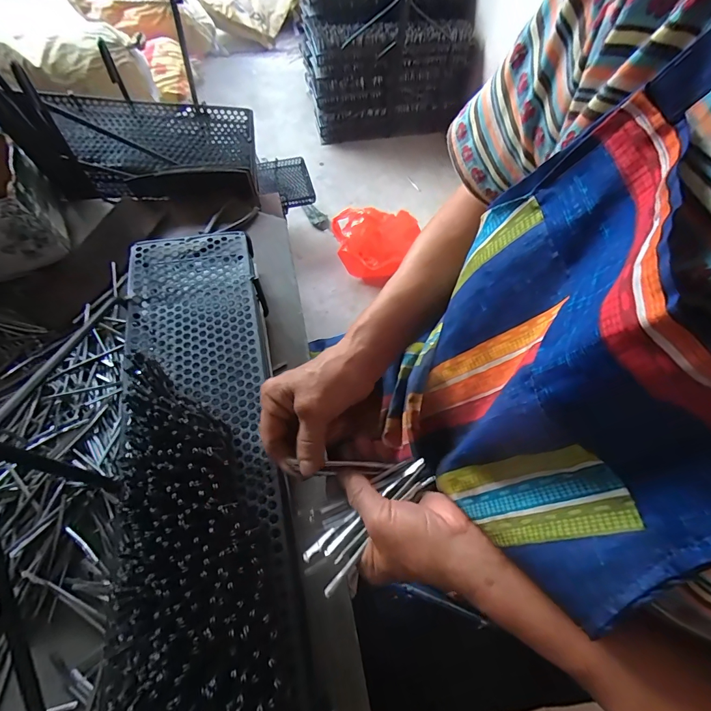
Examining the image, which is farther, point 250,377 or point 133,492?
point 250,377

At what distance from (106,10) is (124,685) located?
2.818 m

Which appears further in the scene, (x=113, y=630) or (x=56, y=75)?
(x=56, y=75)

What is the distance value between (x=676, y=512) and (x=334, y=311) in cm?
109.1

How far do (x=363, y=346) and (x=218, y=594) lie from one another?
0.210 metres

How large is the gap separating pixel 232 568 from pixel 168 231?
549mm

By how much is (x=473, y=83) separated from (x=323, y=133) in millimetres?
660

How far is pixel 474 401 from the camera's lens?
0.954 feet

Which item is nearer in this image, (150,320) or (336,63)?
(150,320)

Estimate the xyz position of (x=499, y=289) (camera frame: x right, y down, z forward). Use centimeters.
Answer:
(9.6, -4.4, 25.2)

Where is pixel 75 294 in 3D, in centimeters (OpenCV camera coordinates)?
(-40.1, -8.7, 54.0)

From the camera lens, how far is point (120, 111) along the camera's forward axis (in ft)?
2.265

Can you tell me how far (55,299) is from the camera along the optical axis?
53.2cm

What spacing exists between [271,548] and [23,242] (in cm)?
53.3

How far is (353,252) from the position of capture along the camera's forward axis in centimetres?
124.8

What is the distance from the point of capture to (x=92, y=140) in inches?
26.40

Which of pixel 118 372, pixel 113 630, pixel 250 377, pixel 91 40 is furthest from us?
pixel 91 40

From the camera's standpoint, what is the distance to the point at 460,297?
28.6 centimetres

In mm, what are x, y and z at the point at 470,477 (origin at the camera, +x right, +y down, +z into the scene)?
(77, 82, 253)

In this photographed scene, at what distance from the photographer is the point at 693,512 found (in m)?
0.161

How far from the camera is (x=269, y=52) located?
217.5 cm

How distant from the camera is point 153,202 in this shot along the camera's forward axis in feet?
2.118

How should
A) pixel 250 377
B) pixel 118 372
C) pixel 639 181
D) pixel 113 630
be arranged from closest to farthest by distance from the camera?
pixel 639 181
pixel 113 630
pixel 250 377
pixel 118 372
